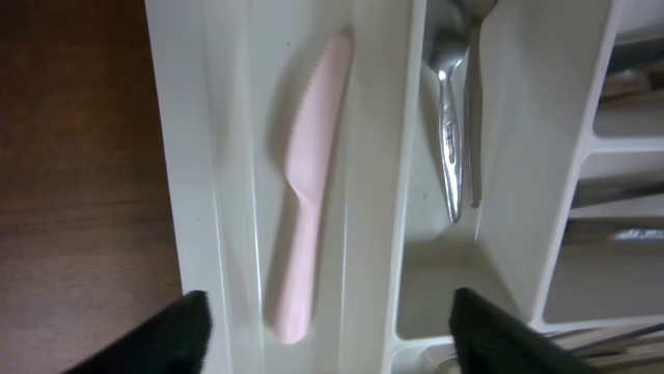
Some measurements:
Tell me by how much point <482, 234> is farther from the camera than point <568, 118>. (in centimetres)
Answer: Roughly 5.5 cm.
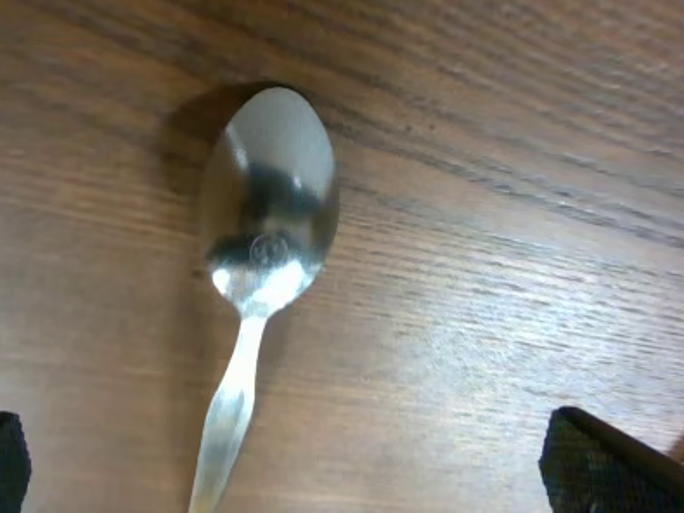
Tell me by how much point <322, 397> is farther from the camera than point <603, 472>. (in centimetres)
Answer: Roughly 6.8 cm.
